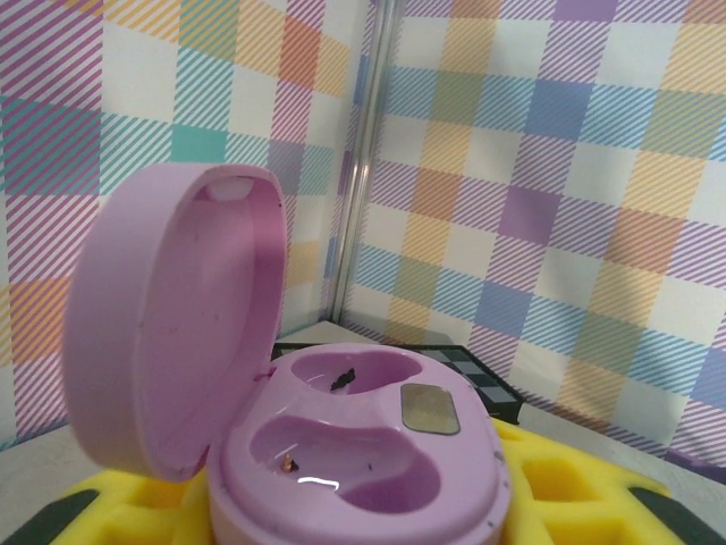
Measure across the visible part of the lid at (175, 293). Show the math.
Real size ~ 3.8 cm
Opposite edges: (143, 474), (199, 164)
Size in pixels = sqrt((199 - 143)**2 + (474 - 164)**2) = 315 px
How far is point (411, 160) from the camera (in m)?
0.866
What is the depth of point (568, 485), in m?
0.068
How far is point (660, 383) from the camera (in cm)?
70.3
